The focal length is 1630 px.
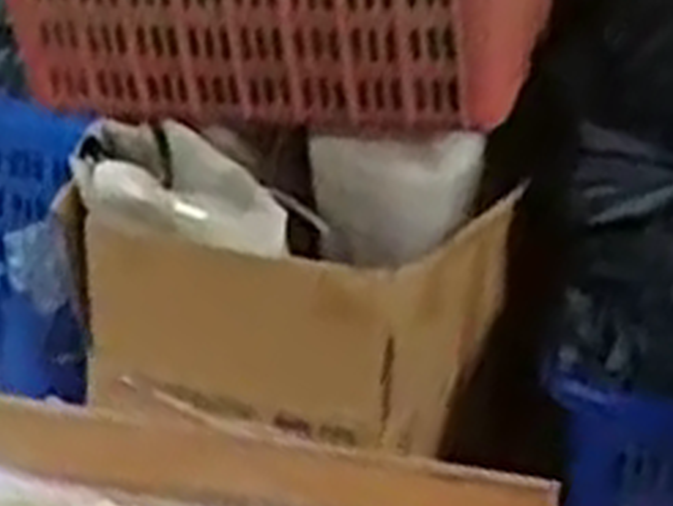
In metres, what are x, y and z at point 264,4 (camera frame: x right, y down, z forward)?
(-0.066, -0.226, 1.469)

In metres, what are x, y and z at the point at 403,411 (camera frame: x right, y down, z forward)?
(0.060, 0.144, 1.497)

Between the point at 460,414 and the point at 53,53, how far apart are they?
20.42 inches

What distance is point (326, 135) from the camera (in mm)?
1564

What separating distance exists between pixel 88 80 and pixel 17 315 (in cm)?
23.9

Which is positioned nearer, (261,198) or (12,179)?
(261,198)

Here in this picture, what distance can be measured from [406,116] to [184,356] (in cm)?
30.4

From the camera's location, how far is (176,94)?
1559mm

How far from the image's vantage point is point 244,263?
143.5 centimetres

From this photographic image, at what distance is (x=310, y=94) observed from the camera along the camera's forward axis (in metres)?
1.527

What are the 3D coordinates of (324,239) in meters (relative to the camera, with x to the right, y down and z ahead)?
(-0.012, -0.013, 1.505)

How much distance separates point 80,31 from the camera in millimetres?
1531

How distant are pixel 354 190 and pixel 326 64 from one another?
15.7cm

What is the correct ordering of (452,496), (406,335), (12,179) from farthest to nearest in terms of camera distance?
(12,179) → (406,335) → (452,496)

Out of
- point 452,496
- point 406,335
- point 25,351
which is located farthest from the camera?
point 25,351

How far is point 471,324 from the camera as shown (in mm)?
1492

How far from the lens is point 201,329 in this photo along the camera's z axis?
146.6cm

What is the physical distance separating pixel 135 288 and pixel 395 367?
24.5cm

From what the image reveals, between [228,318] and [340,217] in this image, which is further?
[340,217]

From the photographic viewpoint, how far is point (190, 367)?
1486mm

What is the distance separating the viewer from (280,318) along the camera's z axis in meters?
1.441

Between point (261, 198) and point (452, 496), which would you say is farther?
point (261, 198)

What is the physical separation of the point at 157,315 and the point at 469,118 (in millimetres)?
339
